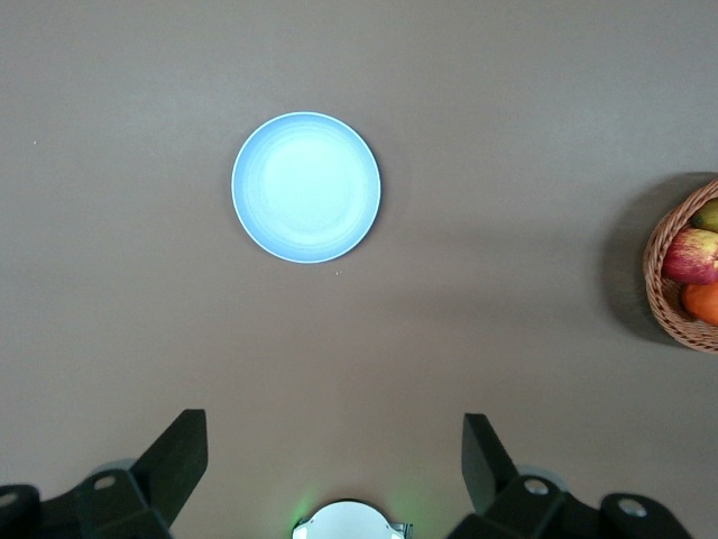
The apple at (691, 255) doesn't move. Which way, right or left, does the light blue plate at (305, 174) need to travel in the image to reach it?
Right.
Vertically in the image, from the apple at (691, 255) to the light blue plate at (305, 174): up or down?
Up.
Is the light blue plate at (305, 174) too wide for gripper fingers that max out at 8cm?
Yep.
